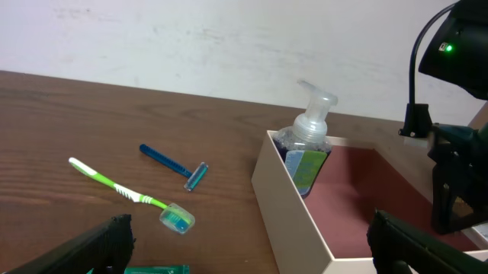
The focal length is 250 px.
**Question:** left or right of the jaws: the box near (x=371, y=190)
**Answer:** right

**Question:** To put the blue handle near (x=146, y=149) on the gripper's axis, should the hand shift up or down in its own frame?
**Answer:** down

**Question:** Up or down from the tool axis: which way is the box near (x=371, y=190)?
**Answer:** down

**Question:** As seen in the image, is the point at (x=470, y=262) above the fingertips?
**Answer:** no

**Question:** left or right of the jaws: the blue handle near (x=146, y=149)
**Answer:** left

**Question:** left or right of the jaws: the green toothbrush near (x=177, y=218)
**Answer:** left

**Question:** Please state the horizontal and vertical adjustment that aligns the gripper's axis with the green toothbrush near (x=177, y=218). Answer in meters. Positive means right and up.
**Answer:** (-0.080, -0.138)

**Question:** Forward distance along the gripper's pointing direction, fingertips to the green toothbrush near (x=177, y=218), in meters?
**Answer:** 0.146

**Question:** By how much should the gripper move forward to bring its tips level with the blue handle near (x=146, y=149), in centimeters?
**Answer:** 26.2

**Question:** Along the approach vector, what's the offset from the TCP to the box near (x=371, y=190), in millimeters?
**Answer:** 246

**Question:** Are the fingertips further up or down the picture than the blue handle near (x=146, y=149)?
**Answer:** down

